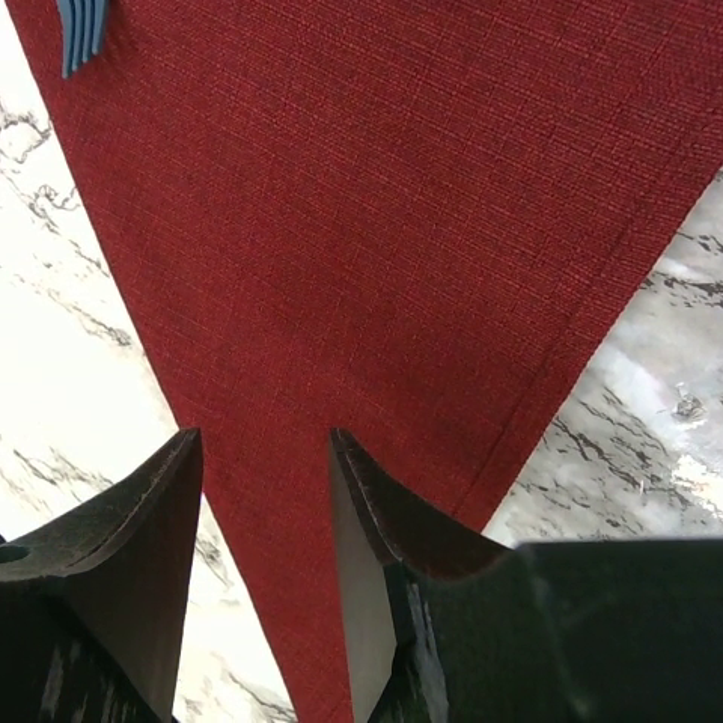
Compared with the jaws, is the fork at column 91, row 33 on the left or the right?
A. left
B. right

A

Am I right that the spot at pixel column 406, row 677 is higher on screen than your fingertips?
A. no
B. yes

A

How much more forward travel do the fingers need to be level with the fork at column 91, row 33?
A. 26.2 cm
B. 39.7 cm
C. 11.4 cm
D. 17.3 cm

C

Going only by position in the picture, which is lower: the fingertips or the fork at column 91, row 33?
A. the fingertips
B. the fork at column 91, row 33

A

